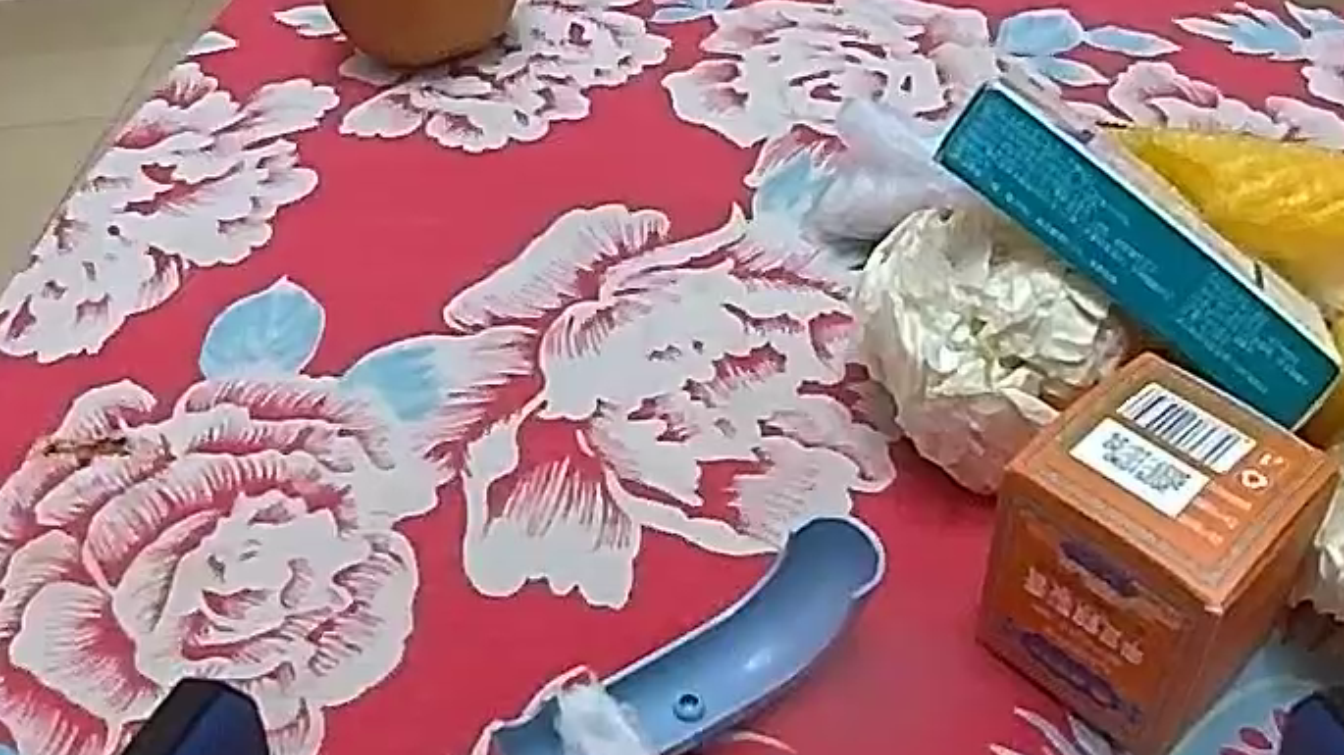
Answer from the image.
- How far does the camera sit from the teal box near (1215, 308)? Reply in plain English.
- That's 218 mm.
- Would you mind estimating how wide the teal box near (1215, 308) is? Reply in plain English.
- Just about 23 mm.
- What depth would a depth sensor at the camera report for the small orange cardboard box near (1150, 530)? Reply in plain English.
- Roughly 183 mm from the viewpoint.
- Give me the direct distance from the teal box near (1215, 308) to the small orange cardboard box near (1150, 530). Reply in plain English.
- Approximately 56 mm.
